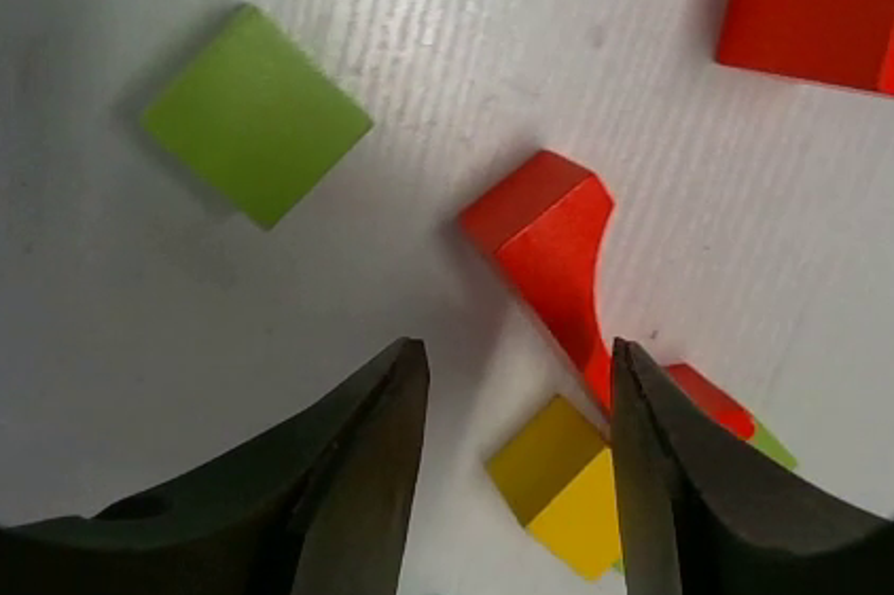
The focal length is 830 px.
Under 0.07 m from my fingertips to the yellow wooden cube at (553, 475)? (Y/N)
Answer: Y
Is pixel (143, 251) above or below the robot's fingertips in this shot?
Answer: above
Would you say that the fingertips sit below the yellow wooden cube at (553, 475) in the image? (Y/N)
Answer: N
